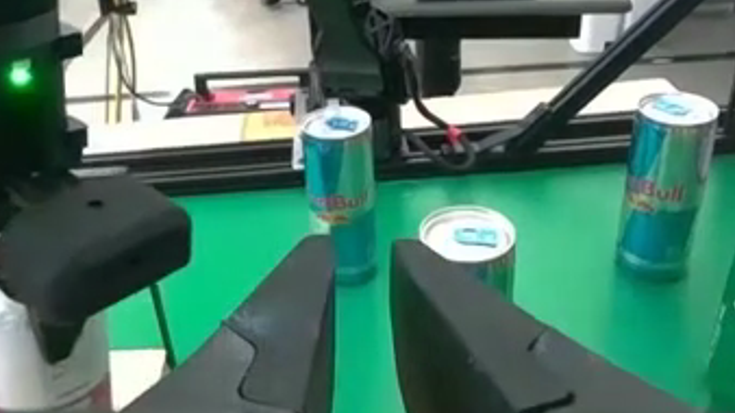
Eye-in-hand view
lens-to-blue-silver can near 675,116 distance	48.1 cm
